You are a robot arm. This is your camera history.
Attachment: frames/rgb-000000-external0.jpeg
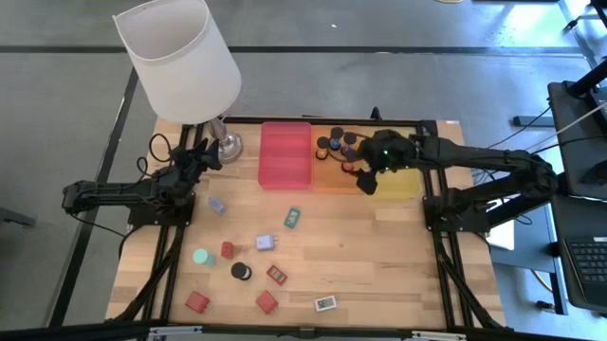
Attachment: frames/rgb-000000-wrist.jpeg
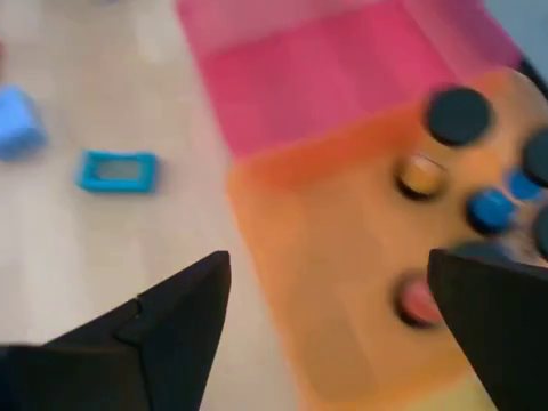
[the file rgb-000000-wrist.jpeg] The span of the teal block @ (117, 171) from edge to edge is 0.037 meters.
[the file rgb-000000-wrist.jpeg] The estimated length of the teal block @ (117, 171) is 0.066 meters.
